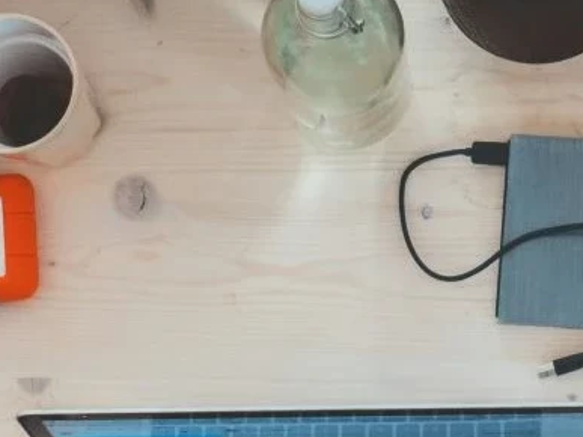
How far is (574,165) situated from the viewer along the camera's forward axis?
1020mm

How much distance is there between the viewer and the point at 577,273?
1.01 m

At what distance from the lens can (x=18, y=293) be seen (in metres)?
1.08

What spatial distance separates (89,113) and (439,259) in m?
0.29

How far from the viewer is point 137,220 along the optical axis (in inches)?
42.8

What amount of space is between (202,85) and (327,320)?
0.21 m

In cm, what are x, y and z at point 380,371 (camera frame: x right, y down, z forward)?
(7, 12, 104)

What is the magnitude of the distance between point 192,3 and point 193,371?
292 mm

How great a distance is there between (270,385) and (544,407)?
29cm

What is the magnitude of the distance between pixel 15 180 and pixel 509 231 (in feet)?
1.26

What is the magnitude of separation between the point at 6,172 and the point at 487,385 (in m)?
0.41

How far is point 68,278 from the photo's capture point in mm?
1091

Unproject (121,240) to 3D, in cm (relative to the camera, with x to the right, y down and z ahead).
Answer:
(-13, 2, 109)

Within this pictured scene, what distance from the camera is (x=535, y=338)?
1.02 metres

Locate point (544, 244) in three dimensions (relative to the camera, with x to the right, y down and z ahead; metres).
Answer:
(0.20, 0.02, 1.02)

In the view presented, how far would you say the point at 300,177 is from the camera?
1.07m

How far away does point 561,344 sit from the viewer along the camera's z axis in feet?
3.34

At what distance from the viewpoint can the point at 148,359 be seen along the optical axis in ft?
3.51
